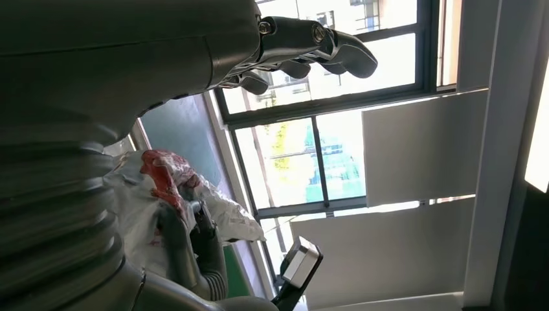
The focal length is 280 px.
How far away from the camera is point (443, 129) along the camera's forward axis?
2435mm
